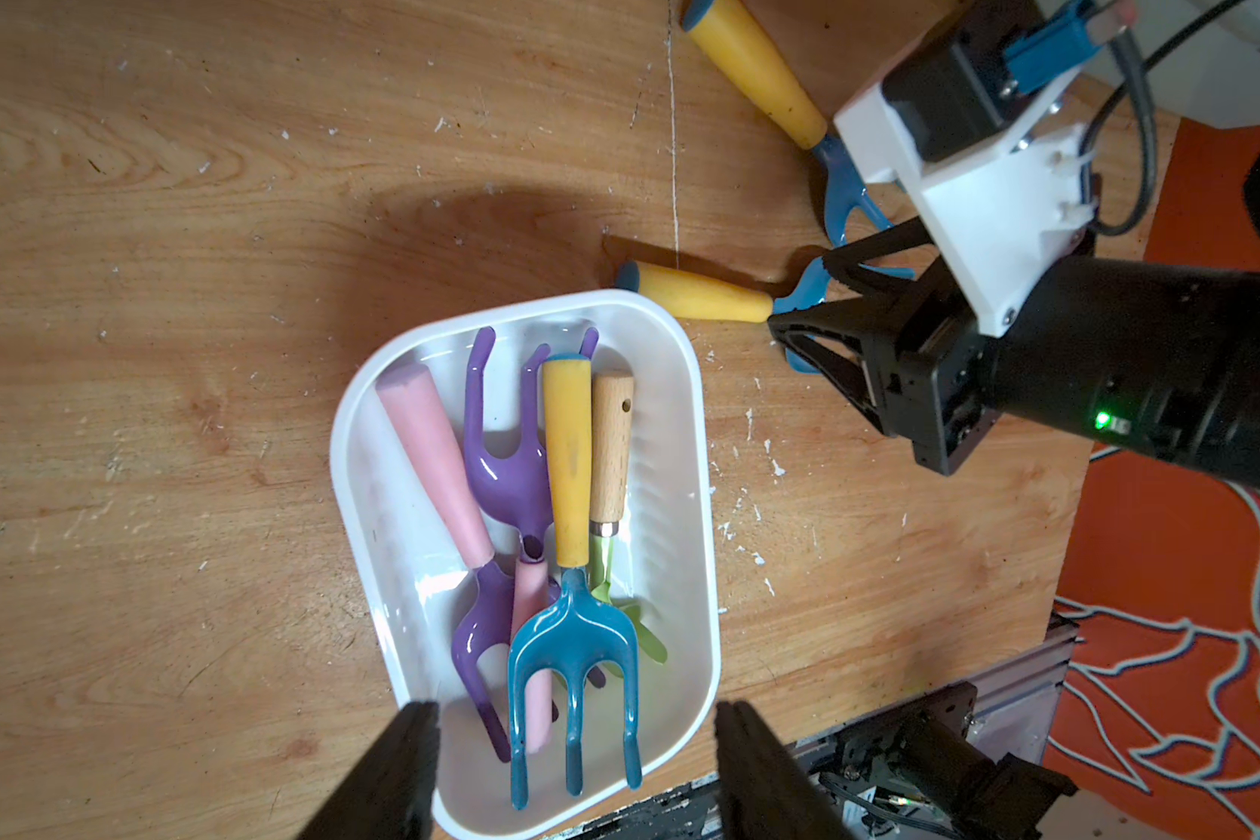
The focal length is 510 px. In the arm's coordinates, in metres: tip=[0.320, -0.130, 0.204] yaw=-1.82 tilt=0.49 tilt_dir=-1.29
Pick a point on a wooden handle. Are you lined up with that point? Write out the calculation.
Wooden handle: at (610, 384)
Where the gripper would land: (423, 473)
Gap right in the picture ≈ 0.098 m
Gap up in the picture ≈ 0.036 m
Picture right, in the arm's axes = (cos(yaw), sin(yaw)) = (cos(-1.82), sin(-1.82)) = (-0.247, -0.969)
Picture up, in the arm's axes = (-sin(yaw), cos(yaw)) = (0.969, -0.247)
Move = gap right * picture right + gap up * picture up = 0.098 * (-0.247, -0.969) + 0.036 * (0.969, -0.247) = (0.011, -0.104) m
Target = tip + move = (0.320, -0.130) + (0.011, -0.104) = (0.331, -0.234) m
Length of the move = sqrt(0.011^2 + (-0.104)^2) = 0.105 m
Lined up (within 0.02 m)? 0.105 >= 0.02, so no
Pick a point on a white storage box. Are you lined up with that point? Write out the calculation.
White storage box: at (408, 560)
Where the gripper would land: (423, 473)
Gap right in the picture ≈ -0.008 m
Gap up in the picture ≈ -0.049 m
Picture right, in the arm's axes = (cos(yaw), sin(yaw)) = (cos(-1.82), sin(-1.82)) = (-0.247, -0.969)
Picture up, in the arm's axes = (-sin(yaw), cos(yaw)) = (0.969, -0.247)
Move = gap right * picture right + gap up * picture up = -0.008 * (-0.247, -0.969) + (-0.049) * (0.969, -0.247) = (-0.046, 0.020) m
Target = tip + move = (0.320, -0.130) + (-0.046, 0.020) = (0.274, -0.110) m
Length of the move = sqrt((-0.046)^2 + 0.020^2) = 0.050 m
Lined up (within 0.02 m)? 0.050 >= 0.02, so no
